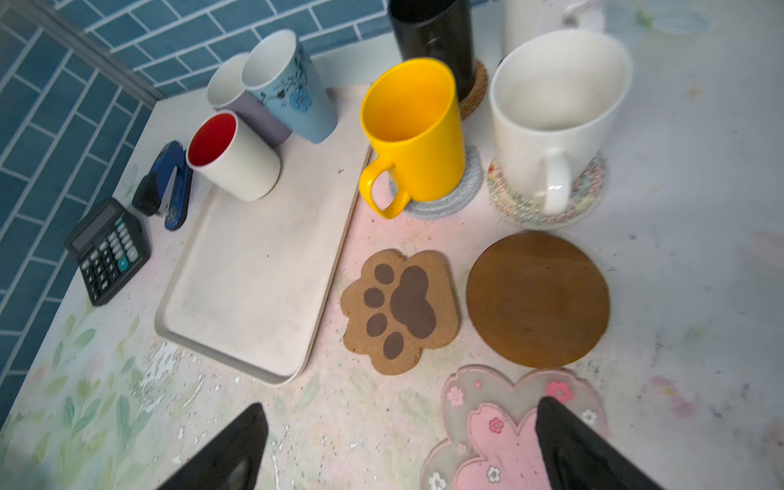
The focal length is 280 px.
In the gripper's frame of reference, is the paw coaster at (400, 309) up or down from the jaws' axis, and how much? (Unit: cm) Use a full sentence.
The up/down move of the end effector in its own frame that lines it up with the paw coaster at (400, 309) is 8 cm down.
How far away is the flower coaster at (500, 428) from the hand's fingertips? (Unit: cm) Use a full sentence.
Right now, the flower coaster at (500, 428) is 17 cm from the gripper tips.
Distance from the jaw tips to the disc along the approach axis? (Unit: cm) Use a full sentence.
To be level with the disc, the gripper must still advance 13 cm.
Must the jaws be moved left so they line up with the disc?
no
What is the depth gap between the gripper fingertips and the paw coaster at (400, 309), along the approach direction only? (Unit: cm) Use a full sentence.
For the fingertips to be even with the paw coaster at (400, 309), the arm must advance 16 cm.
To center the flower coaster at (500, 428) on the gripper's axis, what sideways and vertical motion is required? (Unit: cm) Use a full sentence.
The sideways and vertical offset from the gripper's axis to the flower coaster at (500, 428) is 8 cm to the right and 13 cm down.
